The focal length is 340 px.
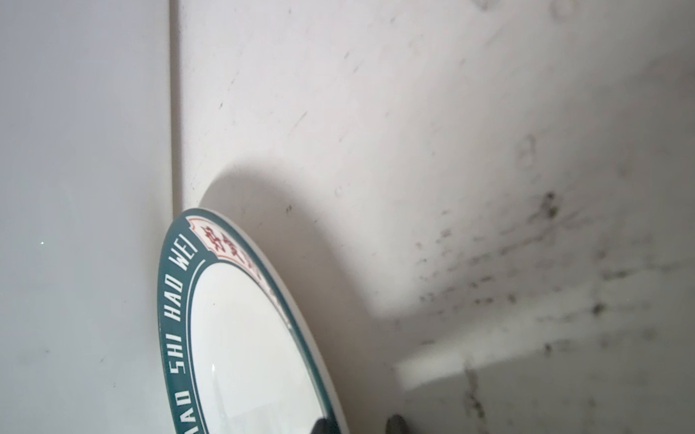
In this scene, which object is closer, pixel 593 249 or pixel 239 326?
pixel 593 249

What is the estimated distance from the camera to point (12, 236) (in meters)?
0.15

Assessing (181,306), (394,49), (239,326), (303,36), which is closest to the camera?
(394,49)

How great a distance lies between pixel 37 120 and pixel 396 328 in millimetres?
162

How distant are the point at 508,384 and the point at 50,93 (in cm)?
18.8

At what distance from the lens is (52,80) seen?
0.14 metres

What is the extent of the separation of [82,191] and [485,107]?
17.9 centimetres

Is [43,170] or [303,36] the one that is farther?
[43,170]

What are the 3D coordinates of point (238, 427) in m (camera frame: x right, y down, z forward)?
(-0.055, 0.101, 0.166)

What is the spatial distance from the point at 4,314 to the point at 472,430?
7.86 inches

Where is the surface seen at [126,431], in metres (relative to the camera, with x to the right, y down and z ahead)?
(-0.143, 0.132, 0.216)

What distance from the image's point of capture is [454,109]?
0.07m

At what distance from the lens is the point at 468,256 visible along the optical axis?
0.07 meters

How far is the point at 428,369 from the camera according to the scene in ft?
0.27

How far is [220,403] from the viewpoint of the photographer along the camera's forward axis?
0.584 feet

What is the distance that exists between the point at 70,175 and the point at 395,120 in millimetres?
156

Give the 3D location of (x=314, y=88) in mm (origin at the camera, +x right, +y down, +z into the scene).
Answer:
(-9, -34, 101)

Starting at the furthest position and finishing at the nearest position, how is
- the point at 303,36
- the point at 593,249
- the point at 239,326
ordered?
the point at 239,326, the point at 303,36, the point at 593,249

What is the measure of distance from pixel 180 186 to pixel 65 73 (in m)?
0.07

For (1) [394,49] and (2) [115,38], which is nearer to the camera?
(1) [394,49]

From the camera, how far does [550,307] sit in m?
0.06

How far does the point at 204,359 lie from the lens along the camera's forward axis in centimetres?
17.9

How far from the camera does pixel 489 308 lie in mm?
69
